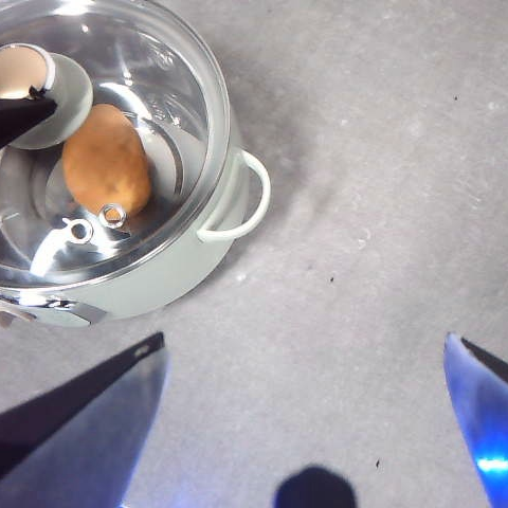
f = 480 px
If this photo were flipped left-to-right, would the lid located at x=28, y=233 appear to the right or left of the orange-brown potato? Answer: right
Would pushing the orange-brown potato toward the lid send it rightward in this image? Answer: no
